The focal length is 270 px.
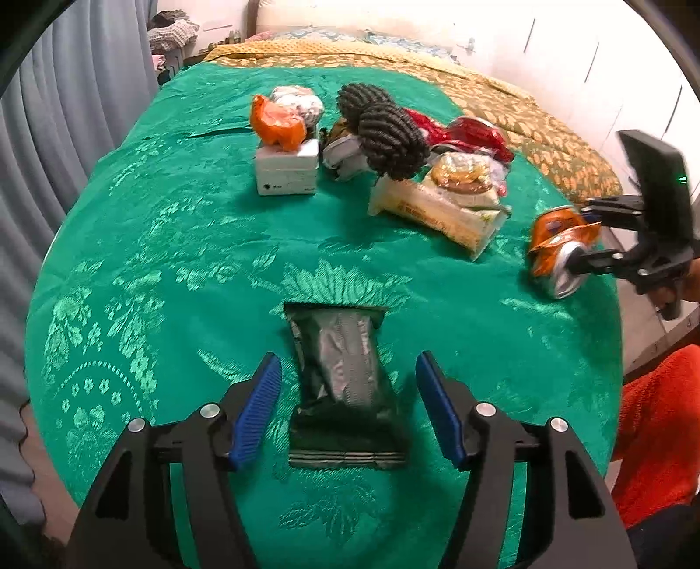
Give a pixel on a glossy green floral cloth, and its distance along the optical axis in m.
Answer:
(184, 245), 0.161 m

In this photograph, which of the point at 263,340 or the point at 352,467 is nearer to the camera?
the point at 352,467

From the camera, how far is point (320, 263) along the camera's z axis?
0.540 feet

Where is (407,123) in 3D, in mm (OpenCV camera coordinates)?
(37, -109, 145)

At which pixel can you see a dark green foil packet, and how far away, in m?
(346, 381), 0.110 m

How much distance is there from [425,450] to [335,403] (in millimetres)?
52

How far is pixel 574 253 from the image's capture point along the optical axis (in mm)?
151

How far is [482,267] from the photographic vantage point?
18.2 centimetres

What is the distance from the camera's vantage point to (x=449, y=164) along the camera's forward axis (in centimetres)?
19.3

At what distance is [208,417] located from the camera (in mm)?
69

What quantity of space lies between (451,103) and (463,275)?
0.53 m

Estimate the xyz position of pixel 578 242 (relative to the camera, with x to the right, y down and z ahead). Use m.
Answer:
(0.181, -0.040, 0.153)

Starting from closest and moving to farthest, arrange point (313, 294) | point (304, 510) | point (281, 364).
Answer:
point (304, 510), point (281, 364), point (313, 294)

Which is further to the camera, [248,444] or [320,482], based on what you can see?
[320,482]

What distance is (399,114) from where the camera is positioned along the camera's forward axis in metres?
0.15

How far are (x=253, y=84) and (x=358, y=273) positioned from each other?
1.668ft

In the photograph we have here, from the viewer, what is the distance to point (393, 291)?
160 mm

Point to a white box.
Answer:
[287, 169]

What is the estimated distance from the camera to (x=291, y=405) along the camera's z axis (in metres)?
0.12

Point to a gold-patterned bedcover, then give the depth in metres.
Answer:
(516, 101), 0.838 metres

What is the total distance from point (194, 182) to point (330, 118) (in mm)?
203

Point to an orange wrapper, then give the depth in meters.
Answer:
[276, 121], 0.152 meters
